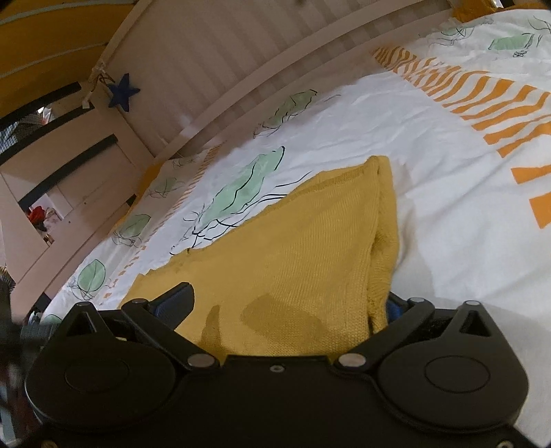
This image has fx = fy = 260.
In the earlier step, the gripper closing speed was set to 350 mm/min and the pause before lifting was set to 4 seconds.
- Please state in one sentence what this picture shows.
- The picture shows a black gripper positioned at a mustard-yellow cloth that lies on a patterned white bed covering.
- camera to the point at pixel (241, 62) distance pls
- 106.1 cm.
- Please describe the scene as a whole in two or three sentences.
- A mustard-yellow cloth rests on a white covering decorated with green leaves and orange stripes, with two black gripper fingers in the foreground. Behind it stands a pale panelled surface, and a dark blue star is visible towards the left. Pale furniture with an open compartment holding a red item appears at the left edge.
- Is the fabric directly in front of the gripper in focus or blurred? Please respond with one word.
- Focused
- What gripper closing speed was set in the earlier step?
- The gripper closing speed was set to 350 mm/min.
